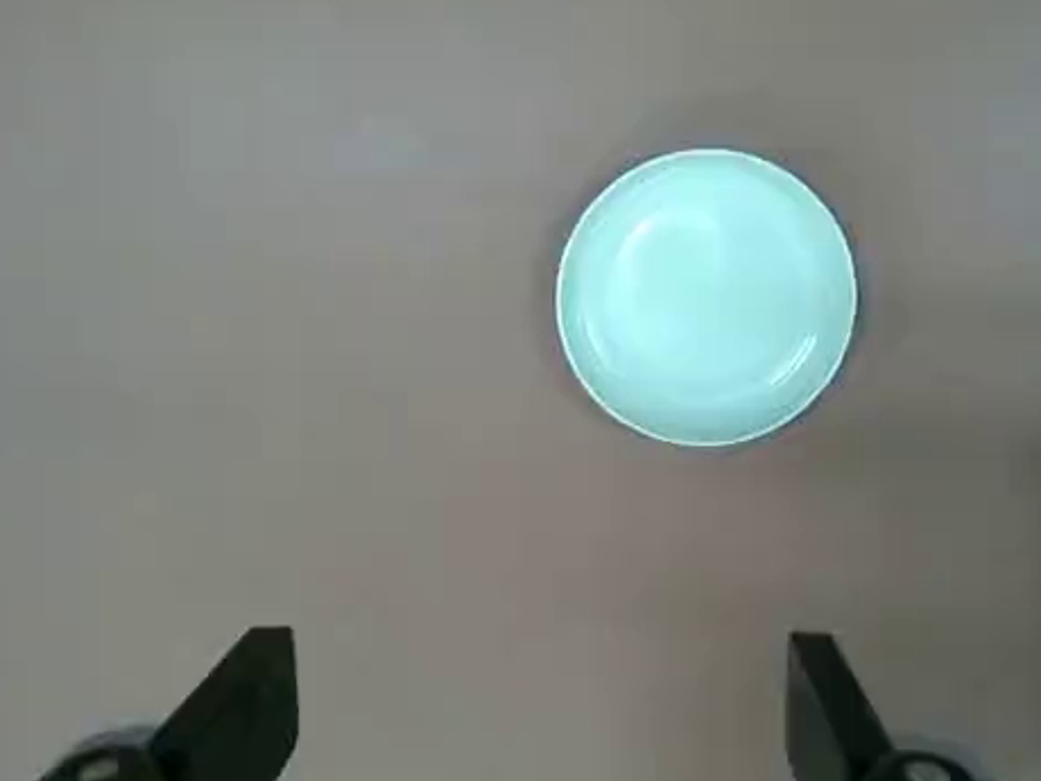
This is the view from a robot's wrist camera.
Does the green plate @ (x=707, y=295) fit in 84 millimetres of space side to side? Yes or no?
no
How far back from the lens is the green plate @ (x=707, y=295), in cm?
about 61 centimetres
